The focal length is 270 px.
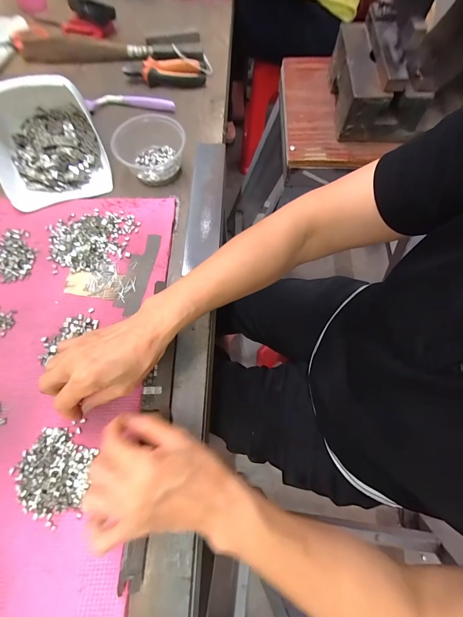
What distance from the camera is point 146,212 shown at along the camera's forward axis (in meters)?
0.41

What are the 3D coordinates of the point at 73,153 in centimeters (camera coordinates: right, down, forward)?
(-24.6, -24.1, 42.7)

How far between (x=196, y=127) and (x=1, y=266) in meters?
0.38

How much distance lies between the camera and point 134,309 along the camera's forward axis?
356 mm

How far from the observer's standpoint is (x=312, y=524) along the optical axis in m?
0.25

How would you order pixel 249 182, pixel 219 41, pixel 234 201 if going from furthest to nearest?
pixel 234 201 → pixel 249 182 → pixel 219 41

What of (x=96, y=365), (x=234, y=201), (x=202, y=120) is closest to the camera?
(x=96, y=365)

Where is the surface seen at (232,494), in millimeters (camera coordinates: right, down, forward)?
(1, 156, 230)

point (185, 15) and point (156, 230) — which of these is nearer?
point (156, 230)

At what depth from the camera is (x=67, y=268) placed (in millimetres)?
374

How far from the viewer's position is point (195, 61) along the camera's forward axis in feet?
1.67

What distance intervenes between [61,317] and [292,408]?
0.38m

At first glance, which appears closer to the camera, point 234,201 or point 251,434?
point 251,434

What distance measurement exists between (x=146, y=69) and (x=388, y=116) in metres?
0.44

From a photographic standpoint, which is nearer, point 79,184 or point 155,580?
point 155,580

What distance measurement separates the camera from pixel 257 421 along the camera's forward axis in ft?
1.51

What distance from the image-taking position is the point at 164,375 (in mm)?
324

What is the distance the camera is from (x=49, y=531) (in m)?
0.27

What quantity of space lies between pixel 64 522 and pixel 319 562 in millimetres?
246

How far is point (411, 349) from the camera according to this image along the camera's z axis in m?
0.25

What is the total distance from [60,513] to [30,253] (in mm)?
320

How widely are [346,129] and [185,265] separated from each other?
390 millimetres

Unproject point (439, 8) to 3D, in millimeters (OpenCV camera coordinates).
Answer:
(341, -492, 449)
